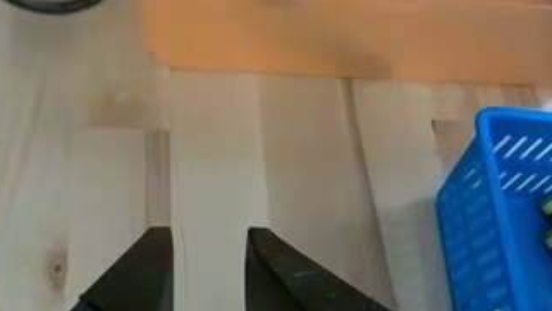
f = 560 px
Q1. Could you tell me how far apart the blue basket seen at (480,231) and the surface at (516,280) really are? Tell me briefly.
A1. Best guess: 2.9 cm.

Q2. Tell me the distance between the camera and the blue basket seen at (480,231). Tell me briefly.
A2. Its depth is about 23.2 cm.

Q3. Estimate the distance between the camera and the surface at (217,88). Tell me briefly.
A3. The surface at (217,88) sits about 27.6 cm away.

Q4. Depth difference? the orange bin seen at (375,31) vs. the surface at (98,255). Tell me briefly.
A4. The orange bin seen at (375,31) is farther by 3.6 cm.

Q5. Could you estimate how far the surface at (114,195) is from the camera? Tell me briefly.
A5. Estimated at 23.8 cm.

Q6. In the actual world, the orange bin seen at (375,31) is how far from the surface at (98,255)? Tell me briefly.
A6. It's about 15.6 cm.

